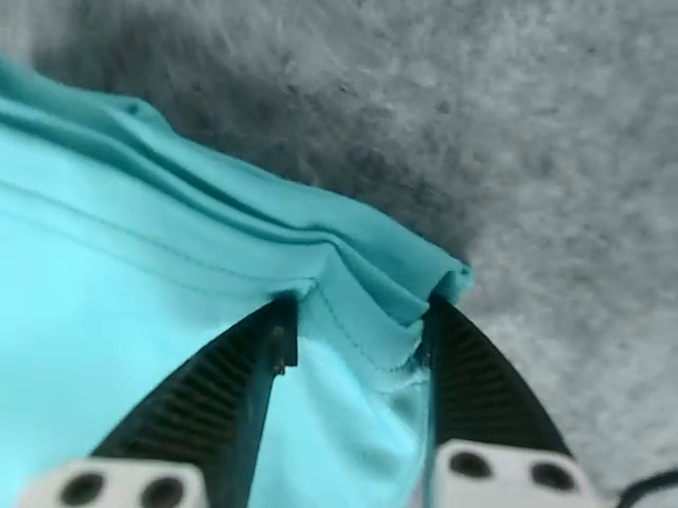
Tell me the distance between the camera and the teal shirt at column 160, row 319. Answer in mm.
Answer: 137 millimetres
How much distance separates the camera from point column 592, row 167? Answer in mm.
Answer: 104 millimetres
What is the distance between point column 565, row 469 and the teal shirt at column 160, row 319, measured point to point? Answer in mm.
Answer: 106 millimetres
farther from camera: point column 565, row 469 than point column 546, row 102? Answer yes or no.
Answer: no
So how far away from us is point column 439, row 133 in this picture? Answer in mm.
Answer: 106 millimetres
